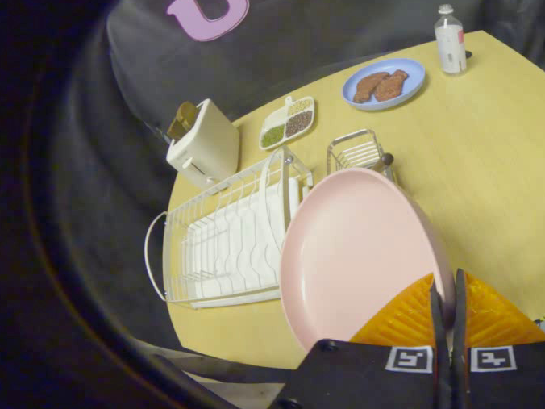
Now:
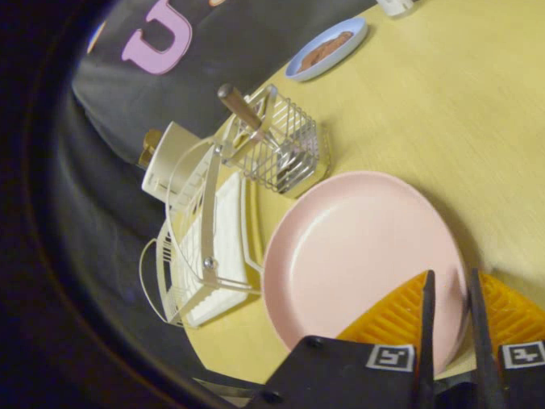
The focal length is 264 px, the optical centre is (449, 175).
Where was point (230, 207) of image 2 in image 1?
[275, 207]
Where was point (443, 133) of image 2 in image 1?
[481, 196]
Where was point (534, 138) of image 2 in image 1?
[536, 212]
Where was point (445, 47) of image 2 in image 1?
[488, 124]
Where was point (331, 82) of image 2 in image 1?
[388, 121]
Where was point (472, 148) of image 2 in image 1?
[498, 211]
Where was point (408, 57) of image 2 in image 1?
[458, 123]
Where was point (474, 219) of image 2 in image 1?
[494, 253]
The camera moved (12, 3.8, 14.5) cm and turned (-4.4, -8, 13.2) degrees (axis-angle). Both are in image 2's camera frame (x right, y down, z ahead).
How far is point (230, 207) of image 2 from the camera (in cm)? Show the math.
Same point in image 1: (275, 207)
Lens distortion: too large to triangulate
Estimated depth ~ 31.6 cm
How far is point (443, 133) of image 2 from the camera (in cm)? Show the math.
Same point in image 1: (481, 196)
Lens distortion: too large to triangulate
Estimated depth ~ 26.8 cm
